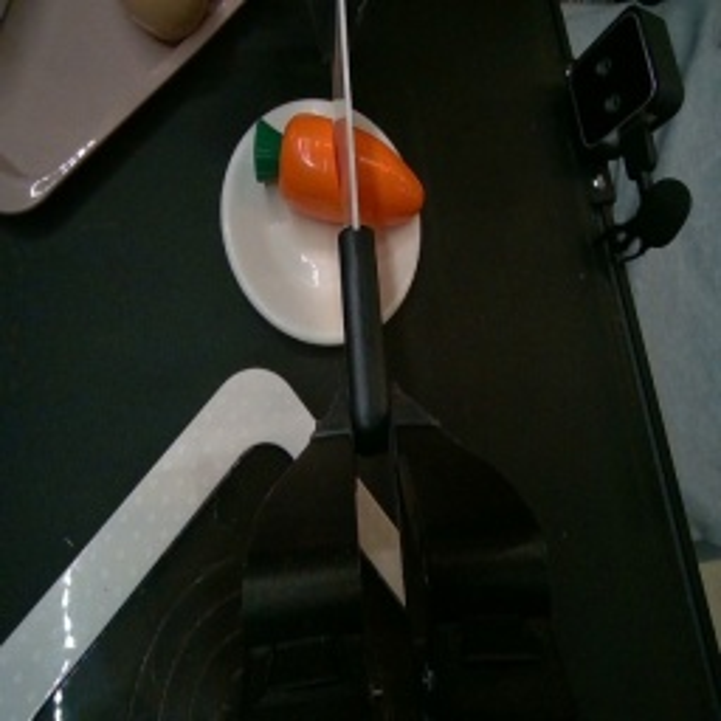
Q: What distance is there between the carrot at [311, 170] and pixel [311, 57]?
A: Close to 2.9 in.
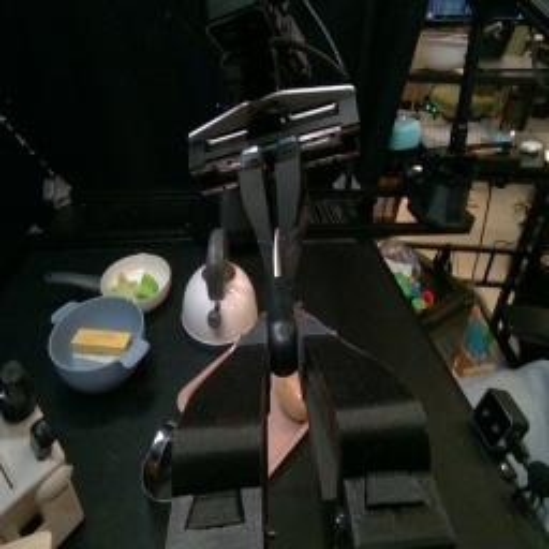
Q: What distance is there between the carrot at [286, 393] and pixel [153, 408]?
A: Close to 6.8 in.
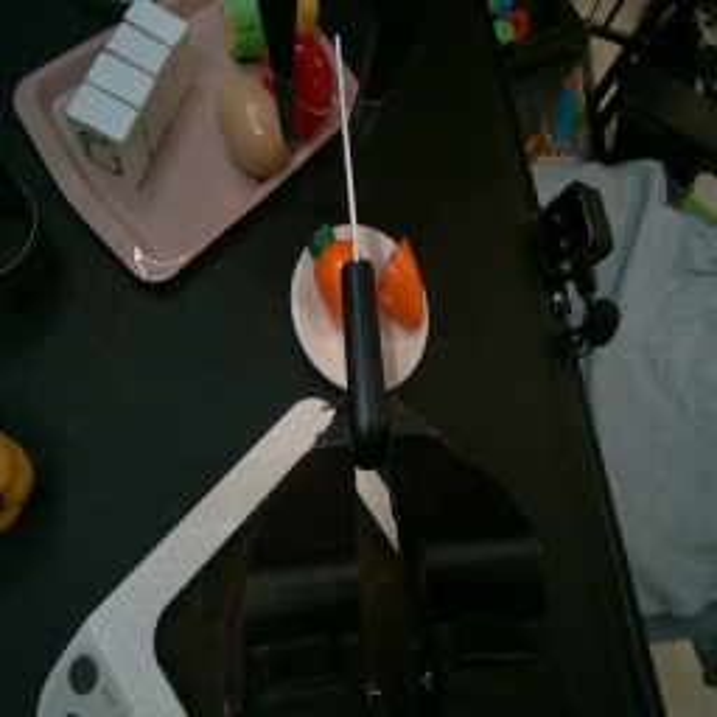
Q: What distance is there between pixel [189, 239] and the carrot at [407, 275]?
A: Close to 5.8 in.
